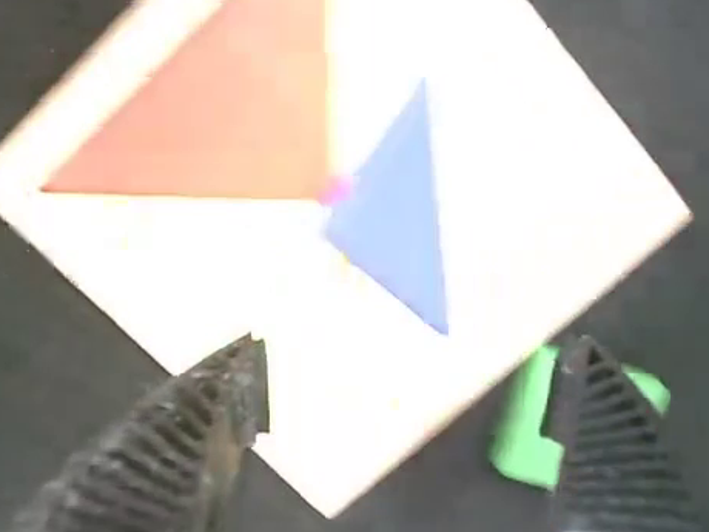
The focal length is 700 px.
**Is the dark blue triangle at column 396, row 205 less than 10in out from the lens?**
Yes

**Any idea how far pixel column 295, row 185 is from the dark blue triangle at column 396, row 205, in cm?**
The vector from pixel column 295, row 185 to the dark blue triangle at column 396, row 205 has a length of 2.6cm.

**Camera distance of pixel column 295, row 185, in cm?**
Pixel column 295, row 185 appears at a camera distance of 16.9cm.

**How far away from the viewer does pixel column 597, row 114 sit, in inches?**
Pixel column 597, row 114 lies at roughly 6.9in from the camera.

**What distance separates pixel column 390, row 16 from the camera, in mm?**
Pixel column 390, row 16 is at a depth of 164mm.

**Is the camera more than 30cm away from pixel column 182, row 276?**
No

